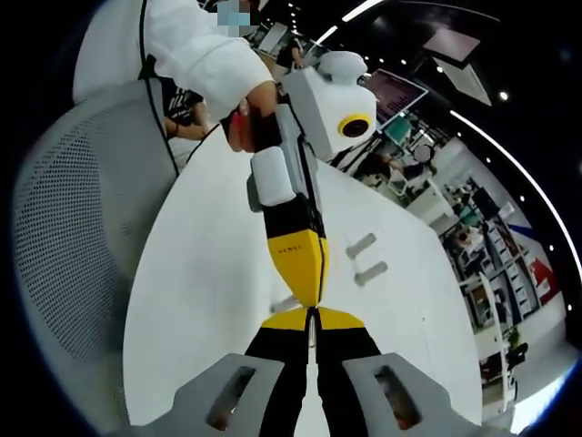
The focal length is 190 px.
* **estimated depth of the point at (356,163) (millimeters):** 2212
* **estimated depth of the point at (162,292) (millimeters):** 158
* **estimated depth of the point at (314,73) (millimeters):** 111
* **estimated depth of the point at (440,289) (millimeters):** 552
